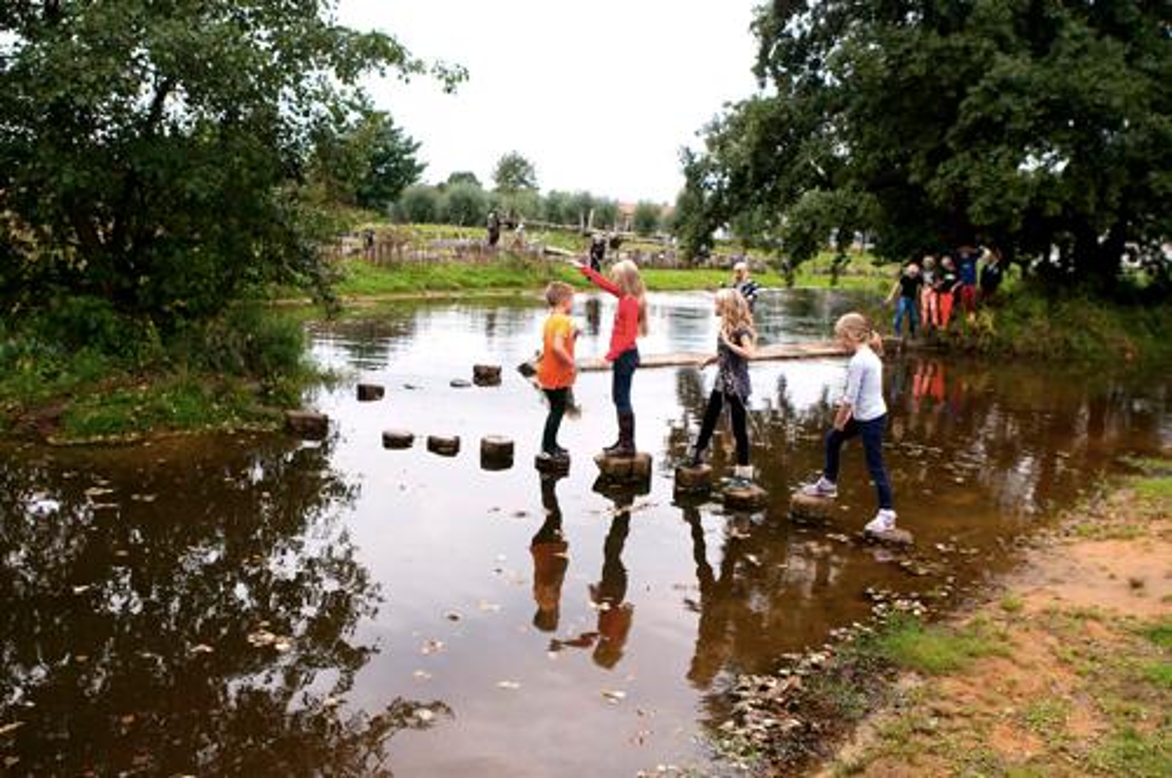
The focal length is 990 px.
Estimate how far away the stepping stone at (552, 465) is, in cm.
978.9
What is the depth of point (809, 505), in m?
8.602
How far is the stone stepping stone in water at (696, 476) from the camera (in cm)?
933.6
